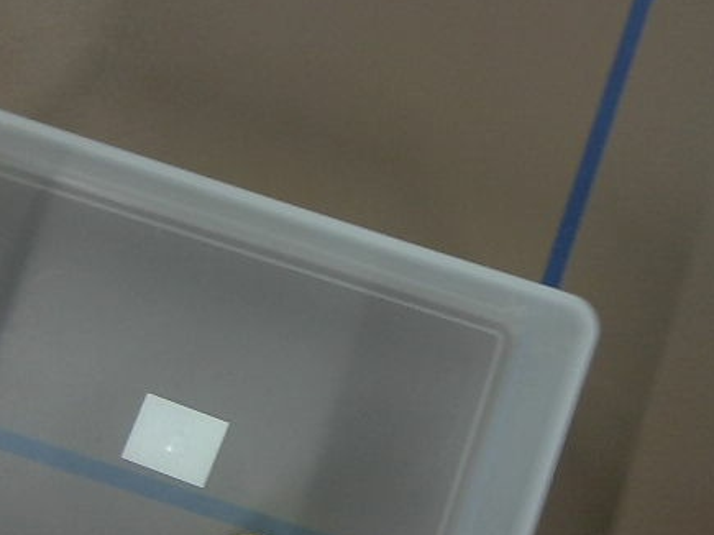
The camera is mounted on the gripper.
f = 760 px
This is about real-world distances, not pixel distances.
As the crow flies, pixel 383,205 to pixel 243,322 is 9.5 centimeters.
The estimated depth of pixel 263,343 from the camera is 39.6 centimeters.
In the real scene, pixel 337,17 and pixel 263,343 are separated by 18.0 centimeters, point to point.
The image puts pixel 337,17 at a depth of 41.4 centimeters.
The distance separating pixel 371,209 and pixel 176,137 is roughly 11.0 centimeters.
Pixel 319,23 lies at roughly 41.3 centimeters from the camera.
